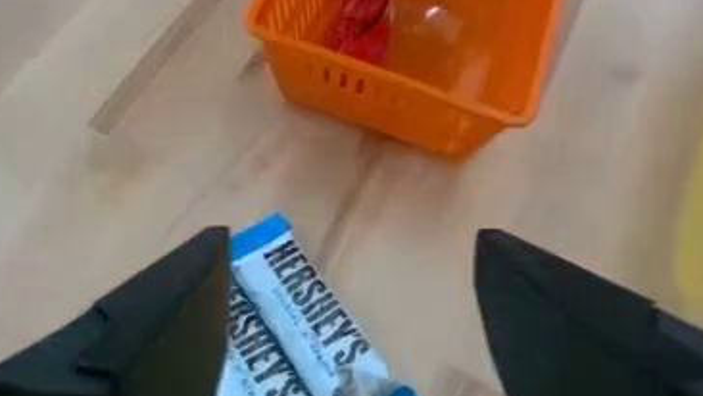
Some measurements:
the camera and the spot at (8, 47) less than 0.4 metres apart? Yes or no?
yes
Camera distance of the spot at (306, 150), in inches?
Close to 10.7 inches.
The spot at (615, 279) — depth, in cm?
I'd say 26.6 centimetres.
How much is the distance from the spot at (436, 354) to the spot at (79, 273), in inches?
Estimated: 5.5 inches.
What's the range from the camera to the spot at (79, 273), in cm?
I'd estimate 23.6 centimetres.
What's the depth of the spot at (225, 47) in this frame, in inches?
Somewhere near 11.5 inches.
